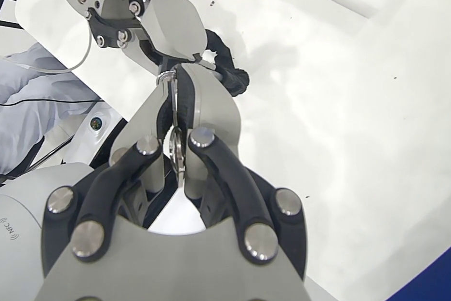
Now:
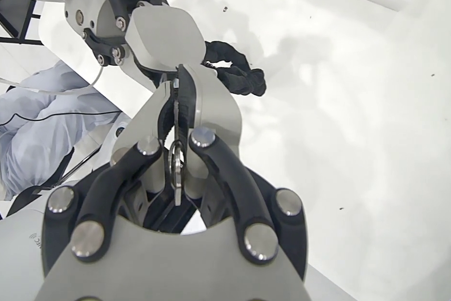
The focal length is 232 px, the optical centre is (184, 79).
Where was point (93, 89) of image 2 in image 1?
[72, 75]
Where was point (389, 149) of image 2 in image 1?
[353, 143]
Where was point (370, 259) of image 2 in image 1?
[332, 246]
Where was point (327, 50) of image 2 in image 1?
[304, 49]
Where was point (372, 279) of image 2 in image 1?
[333, 264]
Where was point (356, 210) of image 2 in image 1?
[321, 199]
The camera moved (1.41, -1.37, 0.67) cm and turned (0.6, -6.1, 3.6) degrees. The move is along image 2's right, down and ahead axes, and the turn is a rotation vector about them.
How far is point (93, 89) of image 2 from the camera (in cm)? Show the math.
Match in image 1: (72, 75)
Lens distortion: small
Corrected for the turn = (72, 75) rotated by (-0.6, 6.1, -3.6) degrees = (101, 84)
Shift in x = 101 - 93 = 8 px, too small to triangulate
Depth ≈ 80.2 cm
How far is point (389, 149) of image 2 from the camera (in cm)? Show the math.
Match in image 1: (353, 143)
Lens distortion: too large to triangulate
Depth ≈ 31.0 cm
